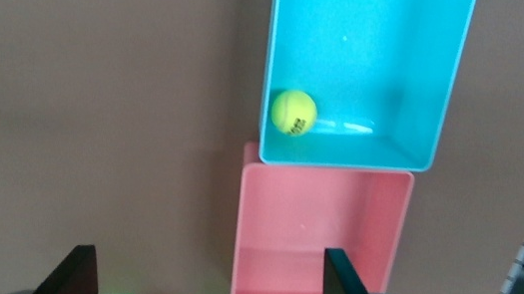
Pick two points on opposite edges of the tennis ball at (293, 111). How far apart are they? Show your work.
True size: about 6.6 cm
Endpoints: (293, 90), (293, 136)
Size in pixels = 136 - 90 = 46 px
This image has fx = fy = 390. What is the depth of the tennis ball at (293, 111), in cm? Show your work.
Depth = focal length * true size / size in pixels = 390 * 6.6 / 46 = 56.0 cm
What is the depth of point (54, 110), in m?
0.577
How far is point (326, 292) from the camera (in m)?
0.141
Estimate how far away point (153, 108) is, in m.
0.586
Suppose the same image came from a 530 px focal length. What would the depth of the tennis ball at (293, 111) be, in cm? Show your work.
Depth = focal length * true size / size in pixels = 530 * 6.6 / 46 = 76.0 cm
